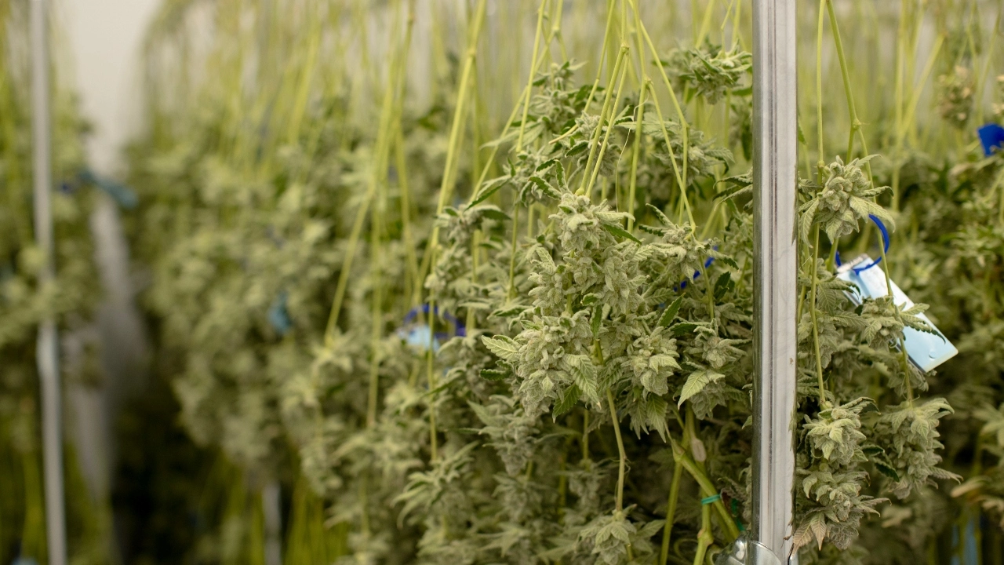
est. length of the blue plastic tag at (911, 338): 9 centimetres
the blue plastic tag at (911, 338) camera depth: 70 centimetres
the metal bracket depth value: 63 centimetres
